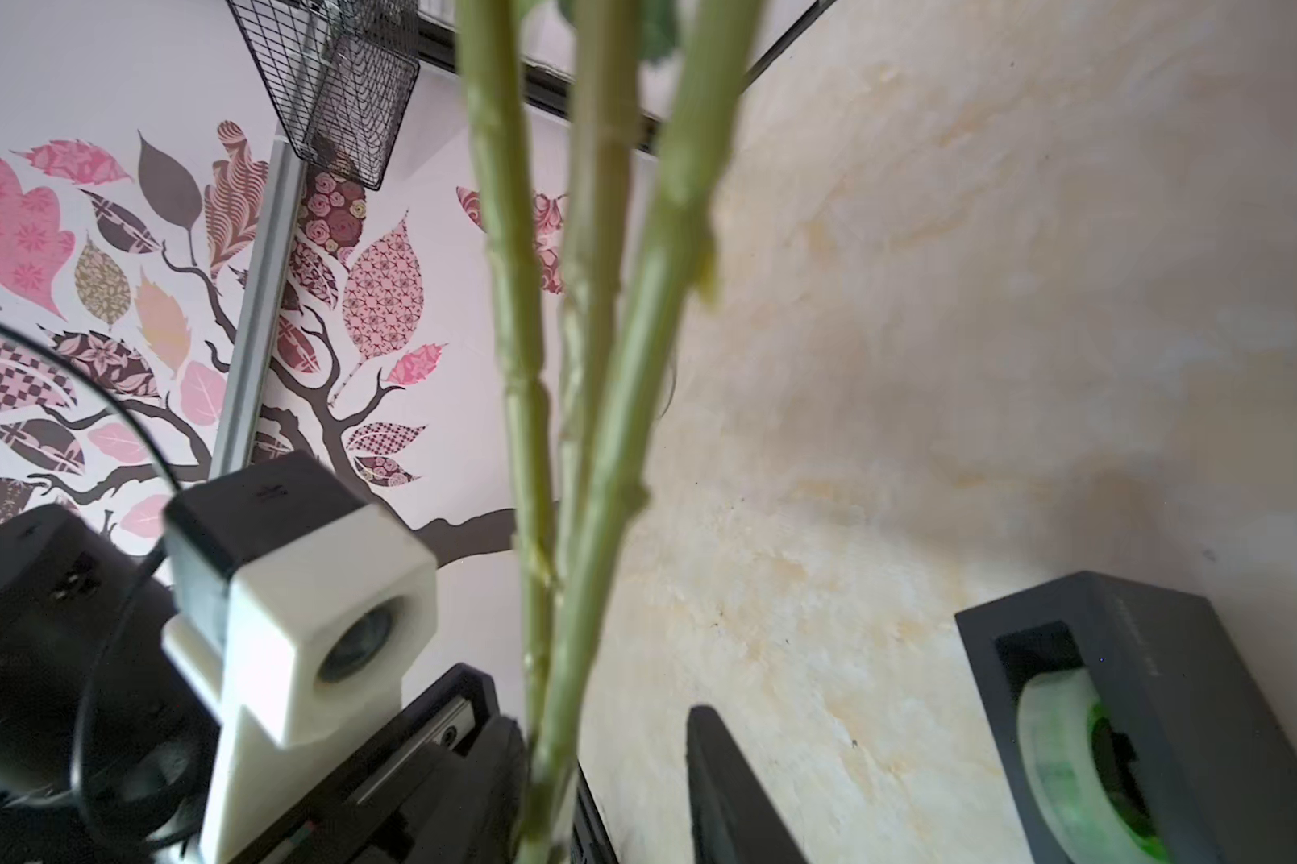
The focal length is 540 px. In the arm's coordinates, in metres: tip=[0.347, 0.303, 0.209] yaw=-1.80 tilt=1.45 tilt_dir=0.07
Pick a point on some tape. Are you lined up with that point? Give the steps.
Tape: pixel (1092, 809)
Spot straight below the gripper: (1122, 821)
Error right in the picture ≈ -0.003 m
Error up in the picture ≈ 0.003 m
Picture right, in the arm's axes = (cos(yaw), sin(yaw)) = (cos(-1.80), sin(-1.80)) = (-0.227, -0.974)
Picture up, in the arm's axes = (-sin(yaw), cos(yaw)) = (0.974, -0.227)
Move = error right · picture right + error up · picture up = -0.003 · (-0.227, -0.974) + 0.003 · (0.974, -0.227) = (0.004, 0.002) m
New position = tip + move = (0.347, 0.303) + (0.004, 0.002) = (0.351, 0.305) m
Distance to move = √(0.004² + 0.002²) = 0.004 m
Lined up (within 0.02 m)? 0.004 < 0.02, so yes
